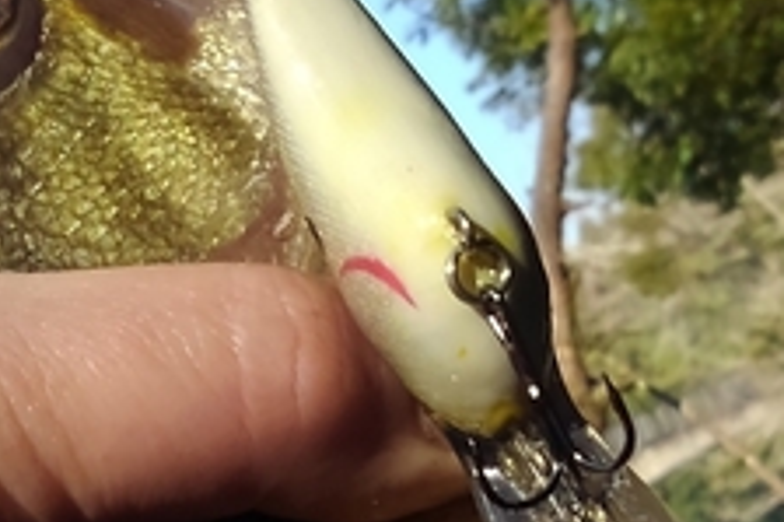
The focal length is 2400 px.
The treble hook located at (544, 397) lies at roughly 0.201 metres from the camera.
A straight line from the fishing lure located at (474, 338) to the treble hook located at (544, 397) would be 0.009 metres long.
The span of the treble hook located at (544, 397) from edge to edge is 0.014 metres.
